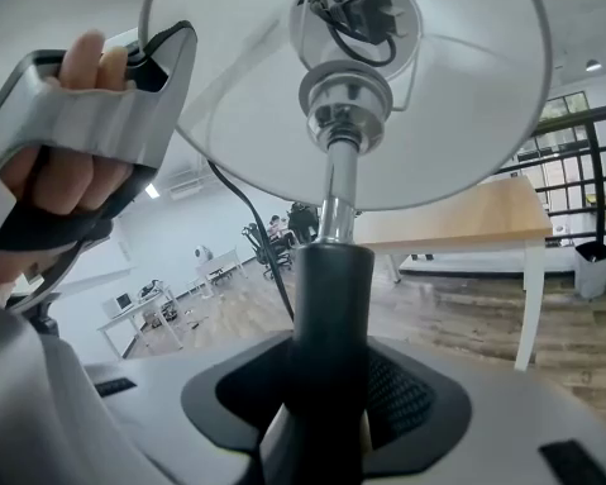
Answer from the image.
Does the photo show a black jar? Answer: No
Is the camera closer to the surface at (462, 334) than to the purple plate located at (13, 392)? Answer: No purple plate visible
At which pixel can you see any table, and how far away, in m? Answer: (481, 214), 0.51 m
